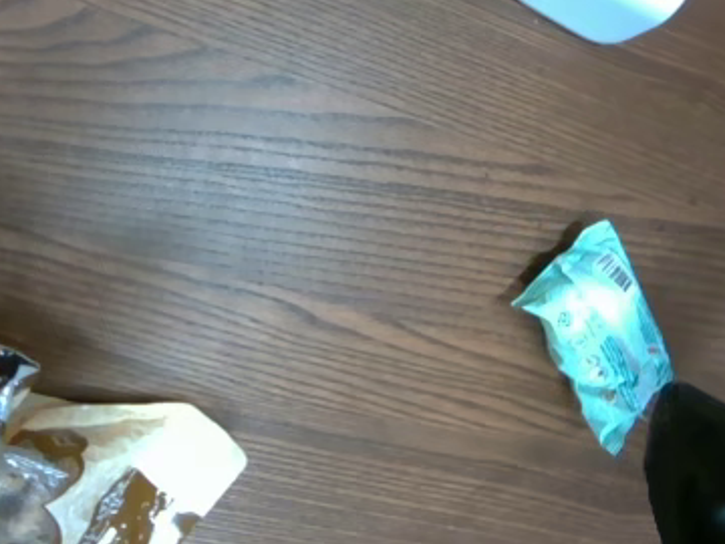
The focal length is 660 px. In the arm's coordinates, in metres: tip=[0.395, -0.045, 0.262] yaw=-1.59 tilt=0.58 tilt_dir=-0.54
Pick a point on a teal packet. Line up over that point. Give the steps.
Teal packet: pixel (585, 299)
Going straight down, the gripper lands at: (138, 264)
Error right in the picture ≈ 0.266 m
Error up in the picture ≈ -0.021 m
Picture right, in the arm's axes = (cos(yaw), sin(yaw)) = (cos(-1.59), sin(-1.59)) = (-0.019, -1.000)
Picture up, in the arm's axes = (-sin(yaw), cos(yaw)) = (1.000, -0.019)
Move = error right * picture right + error up * picture up = 0.266 * (-0.019, -1.000) + (-0.021) * (1.000, -0.019) = (-0.026, -0.266) m
Goal = tip + move = (0.395, -0.045) + (-0.026, -0.266) = (0.369, -0.311) m
Distance to move = sqrt((-0.026)^2 + (-0.266)^2) = 0.267 m
Lined up before moving (within 0.02 m)? 0.267 >= 0.02, so no
